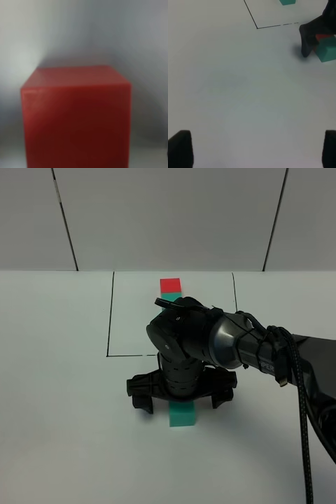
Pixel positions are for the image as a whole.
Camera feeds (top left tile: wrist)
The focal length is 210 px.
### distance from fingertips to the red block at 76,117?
It's 3.6 centimetres.

